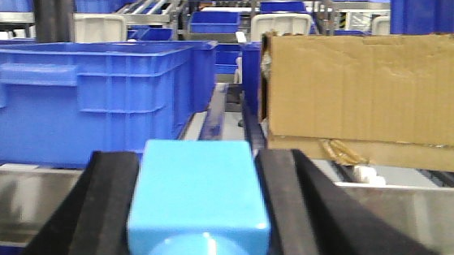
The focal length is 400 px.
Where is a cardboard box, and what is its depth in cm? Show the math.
Location: (357, 96)
Edge pixels: (356, 164), (357, 37)
Span in pixels = √((357 − 356)² + (164 − 37)²) = 127 px
Real span ≈ 18.6 cm
Distance = focal length × real span / span in pixels = 400 × 18.6 / 127 = 58.6 cm
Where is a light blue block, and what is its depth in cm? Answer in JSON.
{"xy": [200, 202], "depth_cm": 8.8}
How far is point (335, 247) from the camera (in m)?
0.077
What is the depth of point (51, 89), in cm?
55.4
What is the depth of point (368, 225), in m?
0.078
